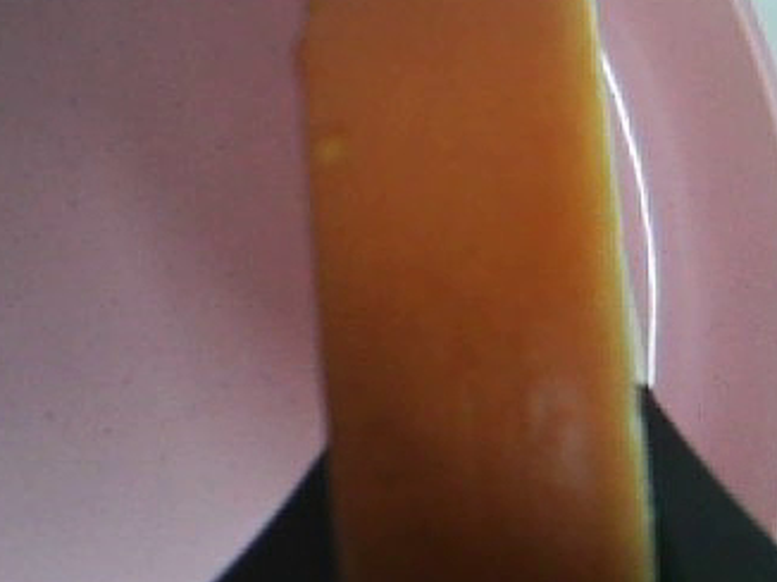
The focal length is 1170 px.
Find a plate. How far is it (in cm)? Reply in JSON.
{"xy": [27, 337], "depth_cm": 15.5}
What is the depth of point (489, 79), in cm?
7.1
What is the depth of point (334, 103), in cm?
7.1
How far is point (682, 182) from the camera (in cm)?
20.3
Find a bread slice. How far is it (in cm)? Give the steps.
Pixel: (470, 282)
Opposite edges: (321, 352), (627, 321)
Size in the image = sqrt((627 - 321)^2 + (352 - 321)^2) = 308 px
Physical size: about 1.8 cm
Distance = focal length * physical size / size in the image = 1170 * 1.8 / 308 = 6.8 cm
